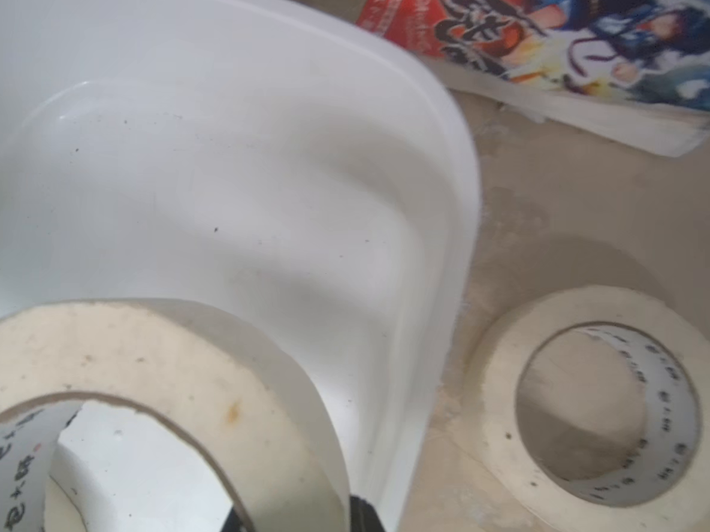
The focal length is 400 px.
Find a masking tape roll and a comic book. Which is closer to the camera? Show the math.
Masking tape roll: at (631, 507), depth ≈ 18.9 cm
Comic book: at (591, 33), depth ≈ 23.6 cm
Depths: 18.9 < 23.6
Answer: masking tape roll
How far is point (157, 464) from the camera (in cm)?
26.4
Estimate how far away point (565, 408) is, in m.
0.231
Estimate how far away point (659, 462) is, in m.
0.201
